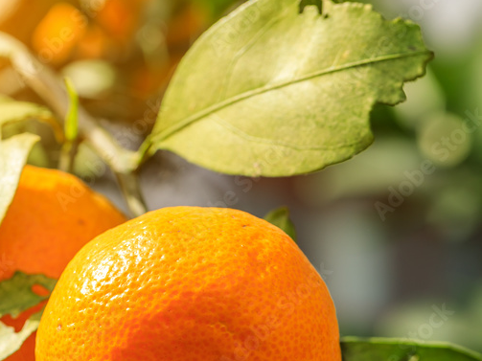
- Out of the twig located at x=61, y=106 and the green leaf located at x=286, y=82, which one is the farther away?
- the twig
